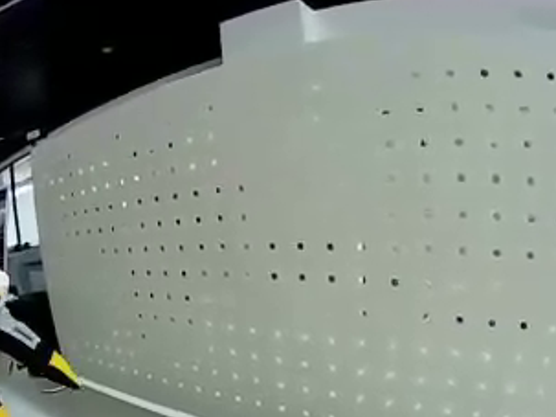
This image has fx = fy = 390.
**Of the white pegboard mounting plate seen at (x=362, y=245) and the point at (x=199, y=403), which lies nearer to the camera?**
Should be the white pegboard mounting plate seen at (x=362, y=245).

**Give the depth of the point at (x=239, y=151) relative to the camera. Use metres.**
That's 0.338 metres.

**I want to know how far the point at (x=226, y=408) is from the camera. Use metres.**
I'd say 0.365 metres.

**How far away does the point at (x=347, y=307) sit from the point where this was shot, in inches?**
It's about 11.8 inches away.

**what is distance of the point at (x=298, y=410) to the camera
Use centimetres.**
Roughly 32.5 centimetres from the viewpoint.

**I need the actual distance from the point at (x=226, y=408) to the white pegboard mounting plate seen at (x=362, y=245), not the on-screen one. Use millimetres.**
~227 millimetres

